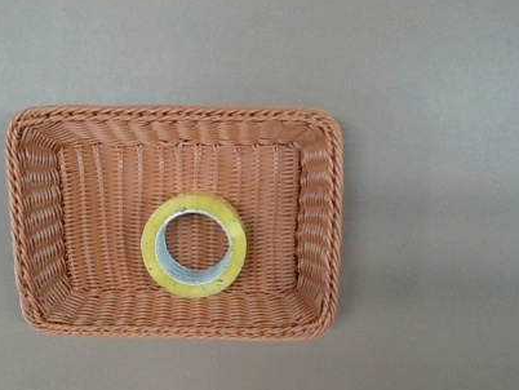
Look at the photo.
Stitching this image onto the right end of a panorama, would the basket at 93,169 sit nearer the stitch line than the far edge?
A) no
B) yes
-> B
If the camera panned right, would the basket at 93,169's distance from the centre of the view grow?
A) yes
B) no
-> A
Is the basket at 93,169 less likely than the tape to fit entirely within the robot hand?
A) no
B) yes
-> B
Is the statement that the tape outsizes the basket at 93,169 in real life untrue?
A) no
B) yes
-> B
